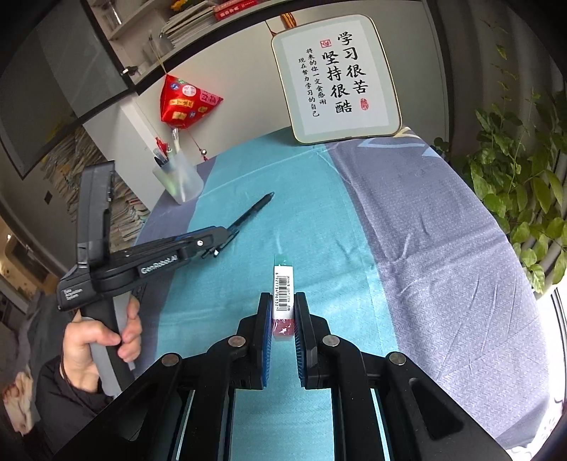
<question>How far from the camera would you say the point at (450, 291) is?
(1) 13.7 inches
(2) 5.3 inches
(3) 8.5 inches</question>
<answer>2</answer>
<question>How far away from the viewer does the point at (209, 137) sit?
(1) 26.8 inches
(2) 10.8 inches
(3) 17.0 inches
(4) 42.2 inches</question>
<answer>1</answer>
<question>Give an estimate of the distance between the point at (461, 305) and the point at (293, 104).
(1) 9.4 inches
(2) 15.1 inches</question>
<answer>2</answer>
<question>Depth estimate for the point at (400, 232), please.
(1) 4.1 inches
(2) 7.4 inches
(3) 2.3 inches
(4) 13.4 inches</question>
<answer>2</answer>
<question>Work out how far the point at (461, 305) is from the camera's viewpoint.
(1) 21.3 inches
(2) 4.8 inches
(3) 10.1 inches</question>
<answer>2</answer>
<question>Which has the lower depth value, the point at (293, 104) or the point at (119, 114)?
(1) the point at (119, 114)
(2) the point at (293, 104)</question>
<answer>2</answer>
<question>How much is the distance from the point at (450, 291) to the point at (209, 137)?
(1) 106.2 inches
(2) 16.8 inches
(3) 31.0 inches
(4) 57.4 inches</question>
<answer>3</answer>
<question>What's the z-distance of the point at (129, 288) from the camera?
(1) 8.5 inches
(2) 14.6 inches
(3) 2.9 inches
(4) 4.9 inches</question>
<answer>4</answer>
